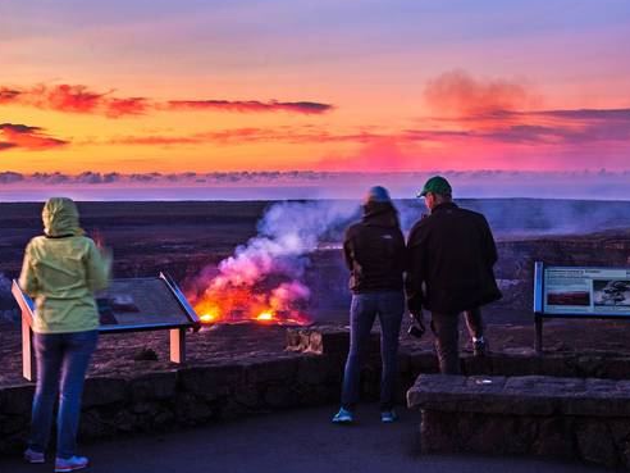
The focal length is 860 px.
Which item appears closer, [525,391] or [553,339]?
[525,391]

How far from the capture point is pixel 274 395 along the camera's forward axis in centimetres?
800

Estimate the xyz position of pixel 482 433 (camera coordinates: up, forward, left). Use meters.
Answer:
(-1.45, 6.32, -1.23)

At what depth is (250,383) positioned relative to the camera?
7.88 m

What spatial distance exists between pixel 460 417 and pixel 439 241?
1485 millimetres

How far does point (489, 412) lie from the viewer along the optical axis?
624 centimetres

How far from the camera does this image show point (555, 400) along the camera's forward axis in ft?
20.2

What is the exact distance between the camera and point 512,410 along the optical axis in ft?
20.3

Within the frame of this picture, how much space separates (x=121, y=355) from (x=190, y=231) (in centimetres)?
4403

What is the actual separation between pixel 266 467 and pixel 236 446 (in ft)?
2.16

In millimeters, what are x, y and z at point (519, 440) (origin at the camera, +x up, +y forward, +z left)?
(-1486, 6263, -1491)

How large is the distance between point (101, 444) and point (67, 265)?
5.80ft

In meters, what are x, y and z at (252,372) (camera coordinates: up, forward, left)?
(-1.24, 7.88, 0.56)

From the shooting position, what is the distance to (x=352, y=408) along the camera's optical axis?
289 inches

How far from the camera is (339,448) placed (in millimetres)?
6648

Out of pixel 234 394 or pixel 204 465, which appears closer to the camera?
pixel 204 465

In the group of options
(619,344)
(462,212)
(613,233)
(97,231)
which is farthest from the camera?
(97,231)

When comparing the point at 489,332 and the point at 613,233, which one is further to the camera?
the point at 613,233

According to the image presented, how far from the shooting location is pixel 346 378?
23.9ft

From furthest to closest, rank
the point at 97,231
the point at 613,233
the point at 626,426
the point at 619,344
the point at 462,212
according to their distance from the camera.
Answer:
the point at 97,231 > the point at 613,233 > the point at 619,344 > the point at 462,212 > the point at 626,426

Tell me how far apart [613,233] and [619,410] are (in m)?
46.1

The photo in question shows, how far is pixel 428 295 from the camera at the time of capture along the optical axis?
725cm

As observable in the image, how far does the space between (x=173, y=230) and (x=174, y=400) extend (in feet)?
179
